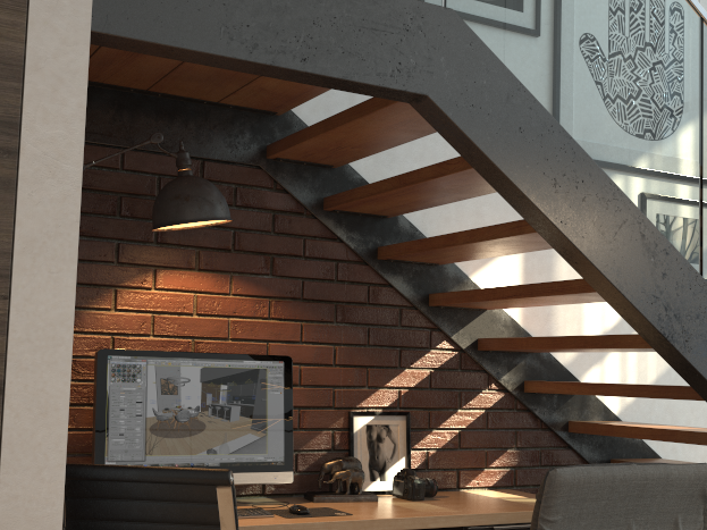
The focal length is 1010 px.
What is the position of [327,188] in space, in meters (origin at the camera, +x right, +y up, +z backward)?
(-0.10, 0.30, -3.99)

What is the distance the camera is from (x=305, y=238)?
3.95 m

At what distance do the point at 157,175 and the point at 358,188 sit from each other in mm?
734

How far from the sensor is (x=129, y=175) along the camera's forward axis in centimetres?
363

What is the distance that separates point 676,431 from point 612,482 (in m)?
1.21

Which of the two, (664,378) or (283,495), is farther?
(664,378)

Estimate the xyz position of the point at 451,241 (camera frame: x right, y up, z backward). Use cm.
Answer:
(35, 9, -361)

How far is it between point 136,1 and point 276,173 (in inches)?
58.8

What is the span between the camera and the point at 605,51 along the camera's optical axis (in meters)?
3.21

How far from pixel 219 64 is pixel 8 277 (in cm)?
82

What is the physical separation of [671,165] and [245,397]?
167 centimetres

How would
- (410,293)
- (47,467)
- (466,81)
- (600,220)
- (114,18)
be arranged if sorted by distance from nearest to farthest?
(47,467), (114,18), (466,81), (600,220), (410,293)

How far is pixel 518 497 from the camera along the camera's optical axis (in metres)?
4.01

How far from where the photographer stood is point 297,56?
2634 millimetres

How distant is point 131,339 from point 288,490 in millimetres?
839

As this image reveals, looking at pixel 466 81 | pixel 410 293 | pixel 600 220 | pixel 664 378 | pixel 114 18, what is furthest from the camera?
pixel 664 378

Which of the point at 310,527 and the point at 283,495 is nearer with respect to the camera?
the point at 310,527

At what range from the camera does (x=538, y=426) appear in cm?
442

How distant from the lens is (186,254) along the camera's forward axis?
3710 mm

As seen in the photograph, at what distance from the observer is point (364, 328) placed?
4039mm

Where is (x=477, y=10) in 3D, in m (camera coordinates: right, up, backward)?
(0.37, 0.75, -2.98)

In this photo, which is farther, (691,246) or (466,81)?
(691,246)

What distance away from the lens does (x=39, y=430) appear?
210 cm
